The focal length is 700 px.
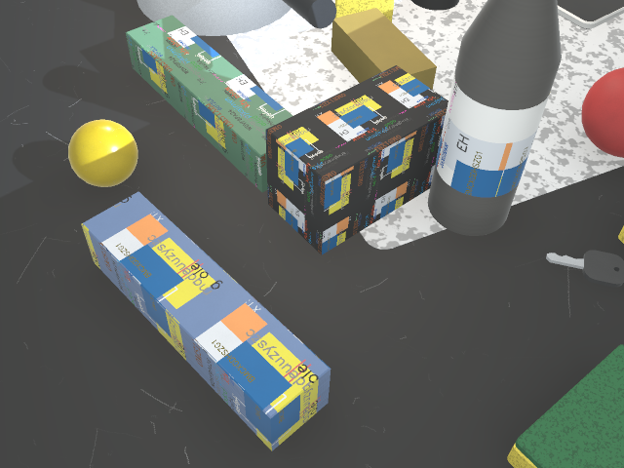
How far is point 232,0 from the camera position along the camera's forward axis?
64.3cm

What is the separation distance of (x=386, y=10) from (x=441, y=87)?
0.342 ft

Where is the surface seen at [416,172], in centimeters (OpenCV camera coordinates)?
(7.6, -4.5, 50.8)

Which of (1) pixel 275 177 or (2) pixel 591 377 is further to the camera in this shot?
(1) pixel 275 177

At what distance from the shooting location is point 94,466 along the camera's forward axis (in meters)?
0.39

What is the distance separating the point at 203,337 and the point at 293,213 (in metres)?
0.13

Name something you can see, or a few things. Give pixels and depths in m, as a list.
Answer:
- key (595, 266): 0.487 m
- block (377, 48): 0.603 m
- box (210, 319): 0.406 m

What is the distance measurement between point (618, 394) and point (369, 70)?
0.33 meters

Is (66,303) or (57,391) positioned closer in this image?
(57,391)

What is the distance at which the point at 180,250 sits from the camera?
1.442 ft

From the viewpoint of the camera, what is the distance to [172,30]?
23.86 inches

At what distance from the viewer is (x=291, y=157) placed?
1.505ft

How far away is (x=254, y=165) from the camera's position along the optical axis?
20.41 inches

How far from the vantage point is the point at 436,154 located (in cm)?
51.1

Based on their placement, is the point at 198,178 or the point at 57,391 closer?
the point at 57,391

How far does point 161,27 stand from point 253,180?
18.0cm

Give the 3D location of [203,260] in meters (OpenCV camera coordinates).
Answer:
(-0.067, 0.017, 0.434)

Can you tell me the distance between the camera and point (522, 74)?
403 millimetres
